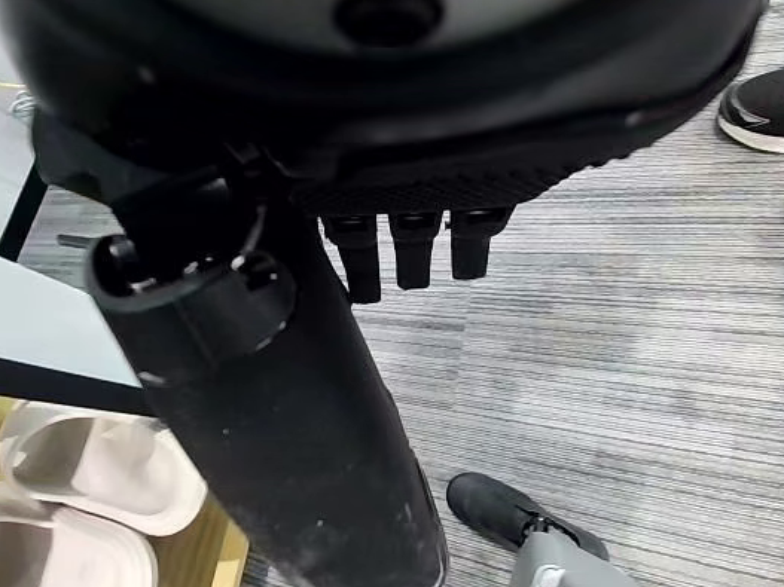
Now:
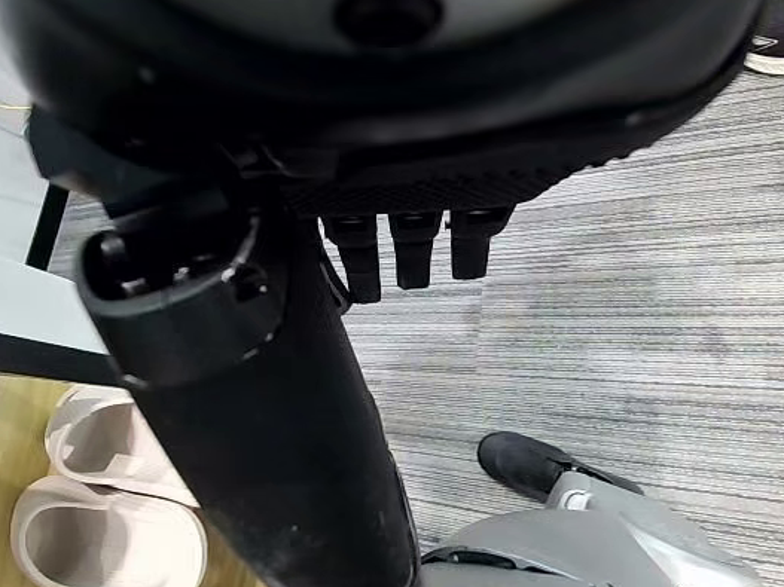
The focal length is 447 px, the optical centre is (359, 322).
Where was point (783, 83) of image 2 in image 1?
[771, 160]
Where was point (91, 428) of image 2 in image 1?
[46, 440]
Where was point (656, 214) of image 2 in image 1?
[640, 273]
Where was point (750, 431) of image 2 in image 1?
[713, 498]
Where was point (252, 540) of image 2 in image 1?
on the gripper
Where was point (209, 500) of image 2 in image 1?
on the gripper
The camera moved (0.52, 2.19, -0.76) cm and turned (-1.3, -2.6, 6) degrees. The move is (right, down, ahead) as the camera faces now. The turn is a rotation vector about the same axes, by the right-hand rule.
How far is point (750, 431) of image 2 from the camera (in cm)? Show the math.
Match in image 1: (713, 498)
Lens distortion: small
With the camera's turn undone = (713, 498) rotated by (1.3, 2.6, -6) degrees = (761, 453)
Shift in y = 453 - 431 = 22 px
Pixels from centre = 453 - 322 = 131 px
Depth = (focal length × move down - pixels from centre × move ahead) / shift = (447 × 2.19 - 131 × (-0.76)) / 22 = (978.93 - (-99.56)) / 22 = 1078.49 / 22 = 49.0 cm
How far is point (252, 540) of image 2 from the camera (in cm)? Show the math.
Match in image 1: it moves with the camera, so can't triangulate
Depth ≈ 8.1 cm
